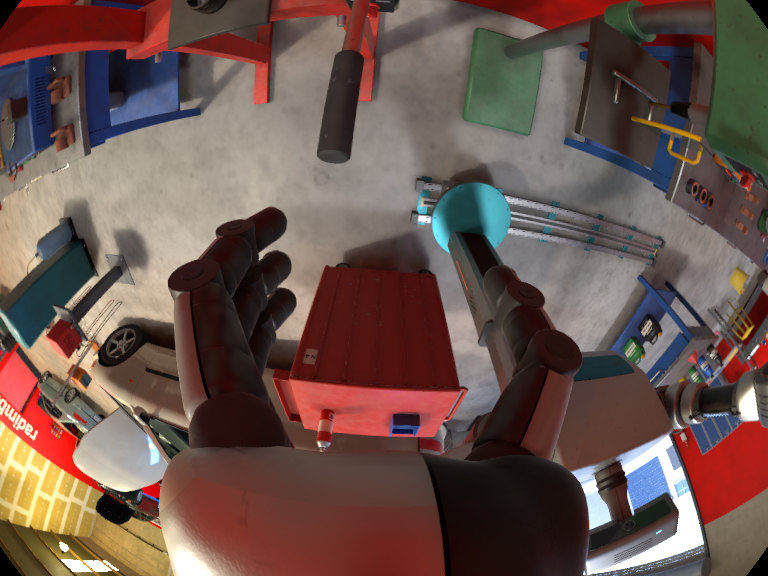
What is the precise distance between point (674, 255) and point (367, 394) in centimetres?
306.1

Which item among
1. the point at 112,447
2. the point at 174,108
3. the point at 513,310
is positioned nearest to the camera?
the point at 513,310

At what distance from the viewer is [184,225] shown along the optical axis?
1.629m

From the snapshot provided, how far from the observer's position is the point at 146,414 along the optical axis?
1498mm

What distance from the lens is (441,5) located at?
87.0 centimetres

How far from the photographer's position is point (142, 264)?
1.824 metres

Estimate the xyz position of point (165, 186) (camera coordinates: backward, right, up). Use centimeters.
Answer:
(-144.0, -152.8, 71.0)

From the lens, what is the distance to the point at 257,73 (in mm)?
1060

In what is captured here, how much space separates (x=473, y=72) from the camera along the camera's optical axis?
3.461ft

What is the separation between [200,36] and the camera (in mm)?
343

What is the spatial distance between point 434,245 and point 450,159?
554 mm

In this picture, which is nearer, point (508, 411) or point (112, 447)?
point (508, 411)

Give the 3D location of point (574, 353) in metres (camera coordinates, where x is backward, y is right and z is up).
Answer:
(-0.082, 0.068, -0.023)

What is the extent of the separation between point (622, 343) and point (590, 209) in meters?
1.586

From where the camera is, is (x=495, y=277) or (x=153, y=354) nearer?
(x=495, y=277)

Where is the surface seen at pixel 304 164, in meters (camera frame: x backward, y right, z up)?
(-1.429, -0.449, 0.698)

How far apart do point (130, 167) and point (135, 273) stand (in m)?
1.049

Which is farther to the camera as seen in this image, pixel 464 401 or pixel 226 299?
pixel 464 401

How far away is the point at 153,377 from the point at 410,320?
7.807 ft

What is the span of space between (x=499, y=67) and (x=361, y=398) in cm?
171.2

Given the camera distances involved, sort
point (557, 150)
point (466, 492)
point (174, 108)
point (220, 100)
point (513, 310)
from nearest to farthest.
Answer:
point (466, 492), point (513, 310), point (174, 108), point (220, 100), point (557, 150)

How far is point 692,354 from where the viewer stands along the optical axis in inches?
46.61

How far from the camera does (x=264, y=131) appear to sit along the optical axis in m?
1.298
